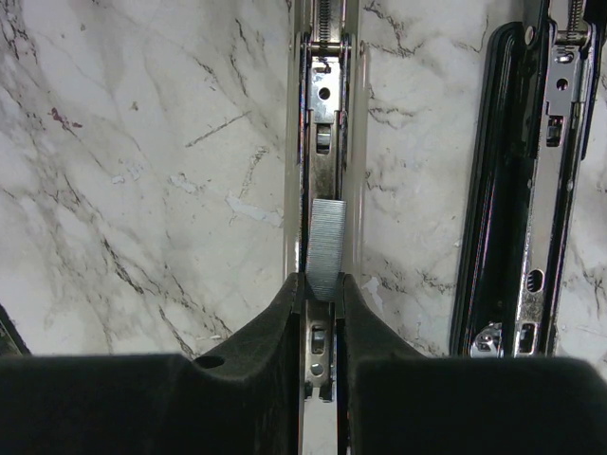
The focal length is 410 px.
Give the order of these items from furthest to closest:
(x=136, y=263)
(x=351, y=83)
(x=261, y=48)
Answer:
(x=136, y=263) > (x=261, y=48) > (x=351, y=83)

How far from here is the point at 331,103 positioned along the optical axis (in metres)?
0.142

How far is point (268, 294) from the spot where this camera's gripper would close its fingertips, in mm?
53

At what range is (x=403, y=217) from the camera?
7.00 inches

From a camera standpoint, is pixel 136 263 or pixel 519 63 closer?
pixel 519 63

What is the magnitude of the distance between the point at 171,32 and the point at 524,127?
0.471ft

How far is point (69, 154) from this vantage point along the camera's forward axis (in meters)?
0.191

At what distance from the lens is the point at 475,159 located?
0.166 meters

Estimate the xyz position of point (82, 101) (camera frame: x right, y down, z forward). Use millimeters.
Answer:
(-95, -54, 185)

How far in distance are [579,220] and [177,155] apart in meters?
0.178

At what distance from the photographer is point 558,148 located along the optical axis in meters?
0.138

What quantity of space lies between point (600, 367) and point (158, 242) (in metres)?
0.217

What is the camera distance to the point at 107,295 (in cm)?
20.6

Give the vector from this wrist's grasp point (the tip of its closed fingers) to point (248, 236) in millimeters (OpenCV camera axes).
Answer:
(-32, -16, 40)

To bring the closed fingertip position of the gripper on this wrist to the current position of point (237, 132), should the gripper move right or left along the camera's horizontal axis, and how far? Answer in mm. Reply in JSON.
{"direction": "left", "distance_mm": 36}

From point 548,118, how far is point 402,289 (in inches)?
3.63

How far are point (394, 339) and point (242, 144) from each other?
0.121 metres

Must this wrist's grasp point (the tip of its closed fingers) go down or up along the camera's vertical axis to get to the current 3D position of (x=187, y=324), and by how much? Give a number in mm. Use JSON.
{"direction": "down", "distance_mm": 28}

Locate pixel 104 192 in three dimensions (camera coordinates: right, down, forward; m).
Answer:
(-0.089, -0.016, 0.193)

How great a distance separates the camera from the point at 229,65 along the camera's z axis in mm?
173

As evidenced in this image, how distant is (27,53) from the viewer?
0.183m

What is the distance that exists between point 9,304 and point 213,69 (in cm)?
15.5

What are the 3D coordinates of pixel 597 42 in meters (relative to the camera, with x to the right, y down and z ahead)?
(0.097, -0.061, 0.127)

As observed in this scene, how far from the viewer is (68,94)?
18.5 cm

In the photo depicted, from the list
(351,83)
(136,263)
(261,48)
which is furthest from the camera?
(136,263)

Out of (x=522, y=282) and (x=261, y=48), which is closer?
(x=522, y=282)

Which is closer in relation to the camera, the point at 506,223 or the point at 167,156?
the point at 506,223
